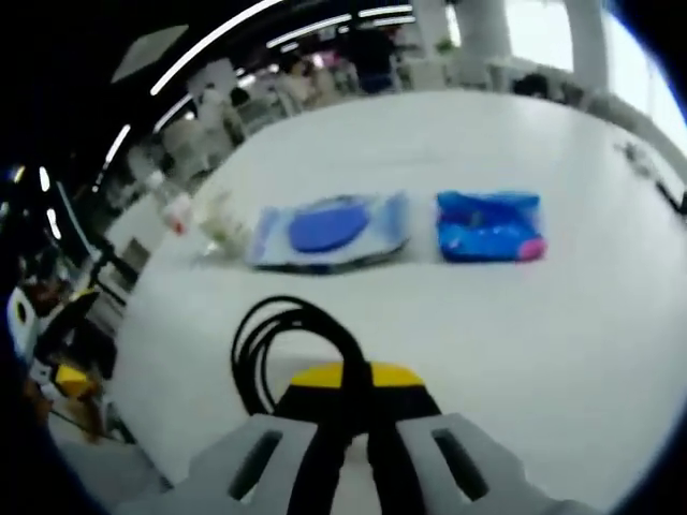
In the real scene, the spot at pixel column 201, row 145 and the spot at pixel column 422, row 391 are separated by 3296 mm, point to point.
The distance from the camera to the spot at pixel column 201, row 145 comes out to 2187 mm.
The z-distance from the camera to the spot at pixel column 422, row 391 is 77 mm.
Going straight from the spot at pixel column 286, row 246 to the spot at pixel column 485, row 394 covers 276 mm.
The range from the camera to the spot at pixel column 286, row 246 is 289 mm.
In this image, the depth of the spot at pixel column 397, row 298 is roughly 212 mm.
From the lens, the spot at pixel column 324, row 214 is about 301 mm away.
In camera coordinates, the spot at pixel column 485, row 394 has a depth of 137 mm.
